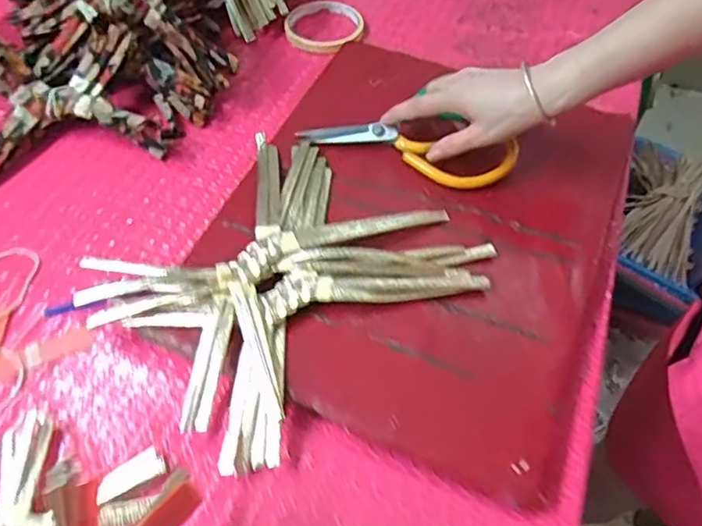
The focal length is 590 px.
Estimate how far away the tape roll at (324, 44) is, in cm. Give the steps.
Edge pixels: (283, 26), (365, 26)
Actual size ≈ 9.3 cm
Size in pixels = 365 - 283 = 82 px
Distance = focal length × actual size / size in pixels = 590 × 9.3 / 82 = 66.9 cm
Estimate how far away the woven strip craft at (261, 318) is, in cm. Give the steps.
Edge pixels: (180, 431), (439, 209)
Actual size ≈ 26.4 cm
Size in pixels = √((439 - 180)² + (431 - 209)²) = 341 px
Distance = focal length × actual size / size in pixels = 590 × 26.4 / 341 = 45.7 cm
